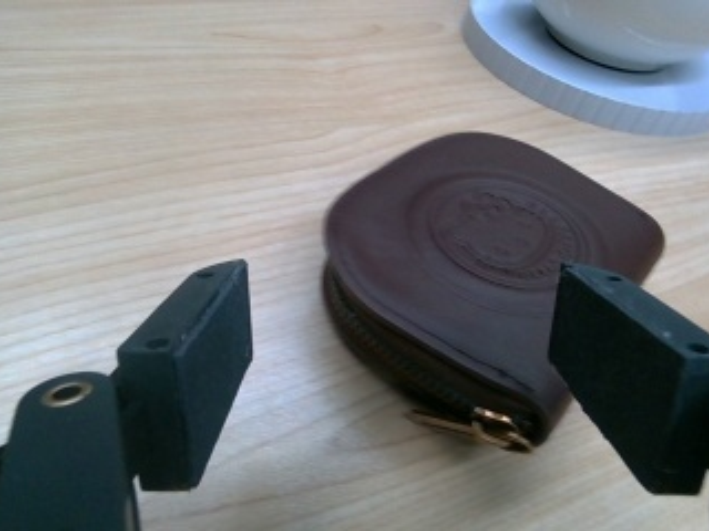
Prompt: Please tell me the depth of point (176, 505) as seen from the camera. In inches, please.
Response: Close to 4.5 in.

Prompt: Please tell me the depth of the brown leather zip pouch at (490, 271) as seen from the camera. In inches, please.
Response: Close to 5.3 in.

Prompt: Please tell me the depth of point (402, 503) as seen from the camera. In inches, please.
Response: Close to 4.8 in.

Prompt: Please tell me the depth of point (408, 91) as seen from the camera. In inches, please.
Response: Close to 9.7 in.

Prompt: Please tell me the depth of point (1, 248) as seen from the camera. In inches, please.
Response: Close to 6.1 in.

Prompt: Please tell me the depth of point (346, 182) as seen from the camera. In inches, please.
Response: Close to 7.7 in.

